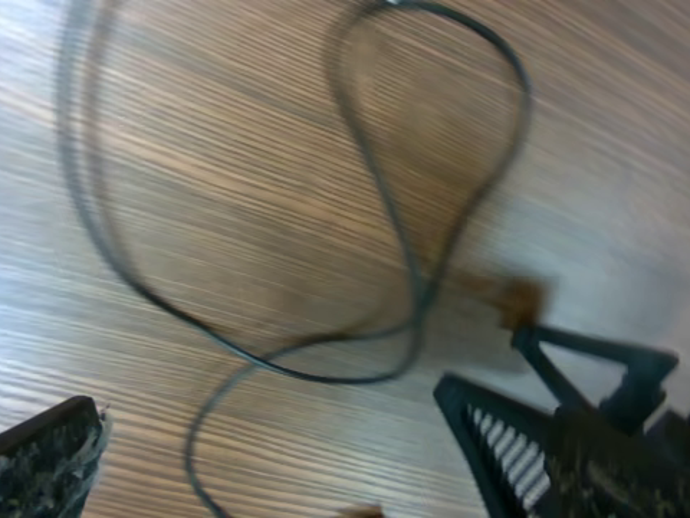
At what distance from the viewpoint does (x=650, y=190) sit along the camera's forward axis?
10.92 inches

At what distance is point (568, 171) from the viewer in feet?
0.86

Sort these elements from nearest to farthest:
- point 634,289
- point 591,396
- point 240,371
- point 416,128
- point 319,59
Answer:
1. point 319,59
2. point 416,128
3. point 240,371
4. point 634,289
5. point 591,396

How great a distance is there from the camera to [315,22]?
0.21m

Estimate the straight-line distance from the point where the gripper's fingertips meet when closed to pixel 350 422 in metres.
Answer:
0.21

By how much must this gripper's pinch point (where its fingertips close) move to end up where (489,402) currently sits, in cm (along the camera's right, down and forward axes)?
(6.3, 2.5, 9.8)

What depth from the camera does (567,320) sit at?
11.69 inches

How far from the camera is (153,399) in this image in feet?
0.84

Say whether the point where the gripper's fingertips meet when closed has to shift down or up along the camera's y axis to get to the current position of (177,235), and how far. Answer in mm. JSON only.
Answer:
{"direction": "up", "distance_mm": 46}

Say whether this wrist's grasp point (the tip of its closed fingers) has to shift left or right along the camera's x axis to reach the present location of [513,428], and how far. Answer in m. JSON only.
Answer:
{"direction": "right", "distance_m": 0.070}

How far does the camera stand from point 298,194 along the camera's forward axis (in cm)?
23.6

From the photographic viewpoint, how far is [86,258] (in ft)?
0.74

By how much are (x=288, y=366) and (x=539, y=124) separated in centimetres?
19.1

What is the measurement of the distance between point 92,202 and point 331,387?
0.16m

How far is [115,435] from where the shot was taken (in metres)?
0.26

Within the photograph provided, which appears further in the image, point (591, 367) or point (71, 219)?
point (591, 367)

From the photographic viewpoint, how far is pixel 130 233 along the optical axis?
22.5 centimetres

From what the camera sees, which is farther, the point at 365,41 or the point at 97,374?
the point at 97,374

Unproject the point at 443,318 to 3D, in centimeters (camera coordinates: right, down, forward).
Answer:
(5.8, 3.5, 27.8)

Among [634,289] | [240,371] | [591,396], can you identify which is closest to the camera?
[240,371]

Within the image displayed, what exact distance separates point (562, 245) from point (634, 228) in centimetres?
4.8

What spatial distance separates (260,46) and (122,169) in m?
0.09

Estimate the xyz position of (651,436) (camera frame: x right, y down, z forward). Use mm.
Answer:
(117, 68, 180)

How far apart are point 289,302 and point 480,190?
0.395ft

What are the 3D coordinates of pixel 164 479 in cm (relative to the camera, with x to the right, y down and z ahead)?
(-10.9, 13.4, 27.7)

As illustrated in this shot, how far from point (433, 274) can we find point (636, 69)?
152mm
